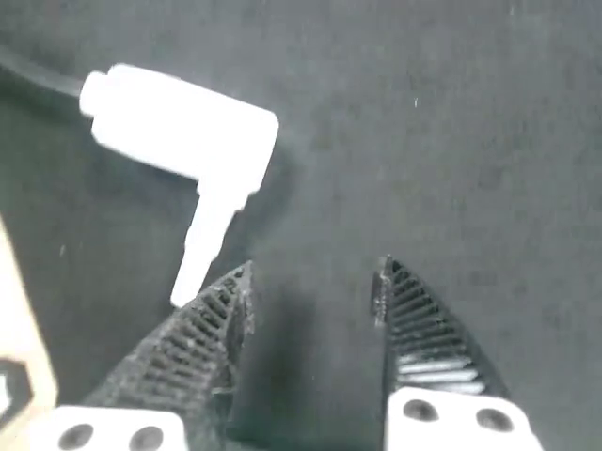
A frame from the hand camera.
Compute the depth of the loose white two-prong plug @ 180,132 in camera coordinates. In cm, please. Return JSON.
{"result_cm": 12.9}
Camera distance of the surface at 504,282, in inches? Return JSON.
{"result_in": 6.4}
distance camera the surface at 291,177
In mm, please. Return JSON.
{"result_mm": 150}
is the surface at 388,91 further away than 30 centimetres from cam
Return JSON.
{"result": false}
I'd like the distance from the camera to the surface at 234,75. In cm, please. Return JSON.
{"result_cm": 14.5}
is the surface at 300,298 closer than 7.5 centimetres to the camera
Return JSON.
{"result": false}
